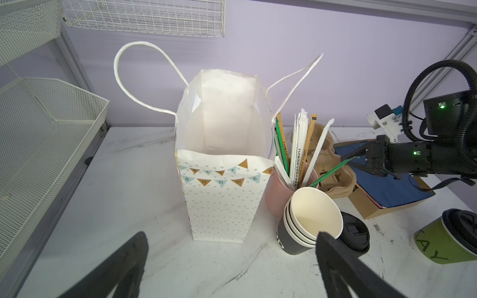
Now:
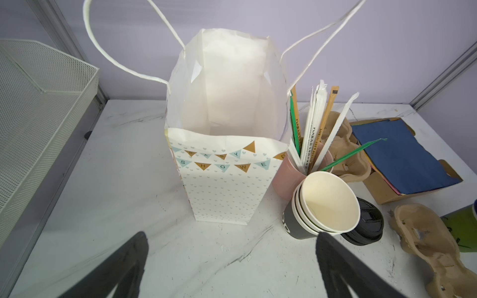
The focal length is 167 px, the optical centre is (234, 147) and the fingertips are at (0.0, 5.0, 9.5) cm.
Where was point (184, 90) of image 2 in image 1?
[187, 118]
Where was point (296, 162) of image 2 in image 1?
[285, 180]
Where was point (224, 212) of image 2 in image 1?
[222, 229]
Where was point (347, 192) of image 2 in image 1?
[332, 206]
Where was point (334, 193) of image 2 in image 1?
[320, 207]
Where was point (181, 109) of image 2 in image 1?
[184, 134]
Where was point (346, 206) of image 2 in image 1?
[331, 219]
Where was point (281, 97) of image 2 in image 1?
[268, 123]
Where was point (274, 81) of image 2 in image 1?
[262, 110]
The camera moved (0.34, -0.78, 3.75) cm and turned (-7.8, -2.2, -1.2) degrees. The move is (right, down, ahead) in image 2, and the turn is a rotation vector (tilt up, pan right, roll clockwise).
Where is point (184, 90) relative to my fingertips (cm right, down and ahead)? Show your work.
In image 1: (187, 118)
Lens distortion: small
With the camera's turn undone = (187, 118) rotated by (7.8, 2.2, 1.2) degrees = (193, 93)
Parallax in x = 193 − 184 = 9 px, too small to triangulate
Depth ≈ 23.0 cm
Right of the camera ≈ -6.9 cm
Down from the camera ≈ -7.3 cm
From the fingertips = (right, down, depth) − fingertips = (-6.9, -7.3, 23.0) − (0.0, 5.0, 9.5) = (-6.9, -12.3, 13.5) cm
Between the fingers? no
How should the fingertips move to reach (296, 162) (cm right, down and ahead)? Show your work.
In image 1: (285, 180)
Lens distortion: small
With the camera's turn undone = (285, 180) rotated by (7.8, 2.2, 1.2) degrees = (291, 158)
Parallax in x = 291 − 296 = -5 px, too small to triangulate
Depth ≈ 30.7 cm
Right of the camera ≈ 11.2 cm
Down from the camera ≈ 2.6 cm
From the fingertips = (right, down, depth) − fingertips = (11.2, 2.6, 30.7) − (0.0, 5.0, 9.5) = (11.2, -2.4, 21.2) cm
Between the fingers? no
